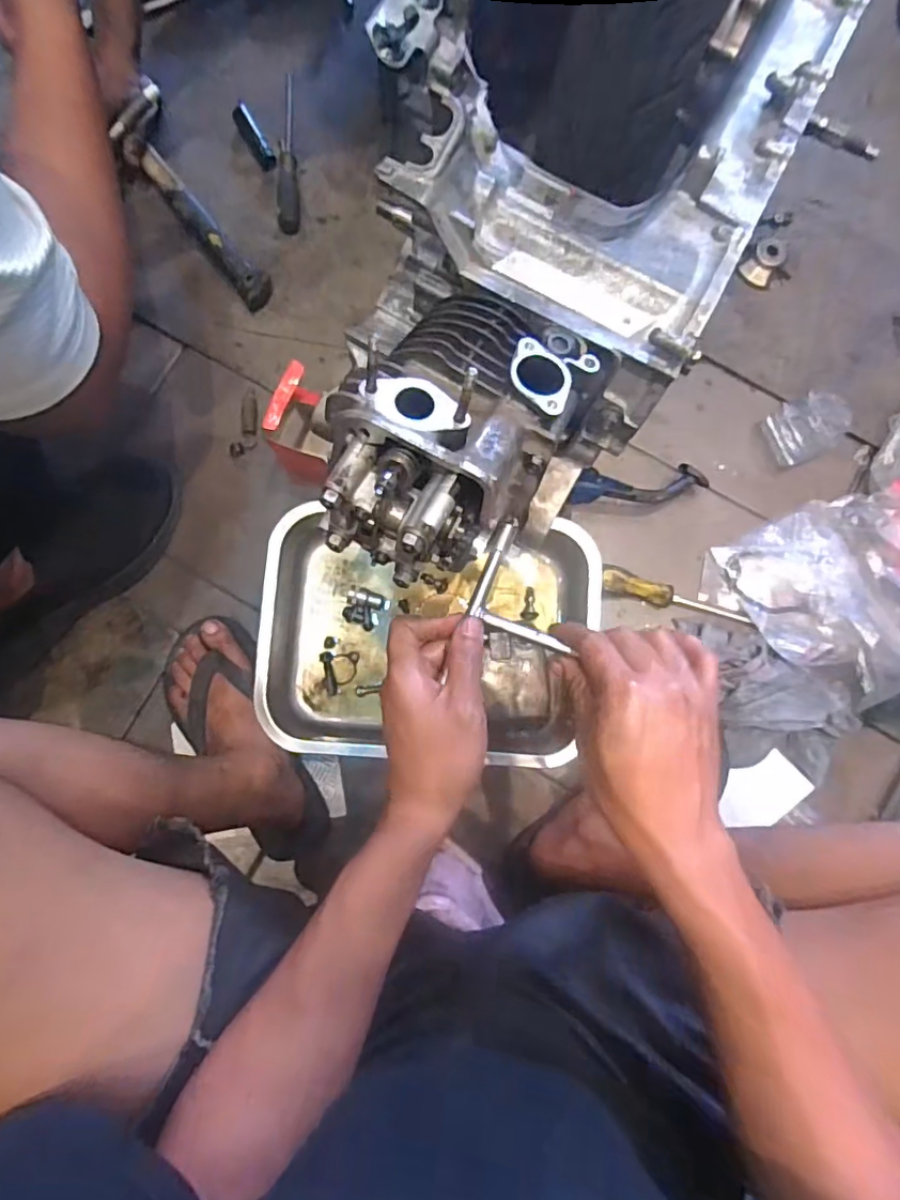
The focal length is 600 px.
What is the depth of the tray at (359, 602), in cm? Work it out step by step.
Opposite edges: (257, 629), (599, 629)
Actual span across the line of sight ≈ 36.5 cm
Span in the image = 599 − 257 = 342 px
Depth = focal length × actual span ÷ span in the image = 600 × 36.5 ÷ 342 = 64.0 cm
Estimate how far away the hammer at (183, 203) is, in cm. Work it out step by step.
Opposite edges: (129, 98), (258, 313)
Actual span across the line of sight ≈ 29.5 cm
Span in the image = √((258 − 129)² + (313 − 98)²) = 251 px
Depth = focal length × actual span ÷ span in the image = 600 × 29.5 ÷ 251 = 70.5 cm
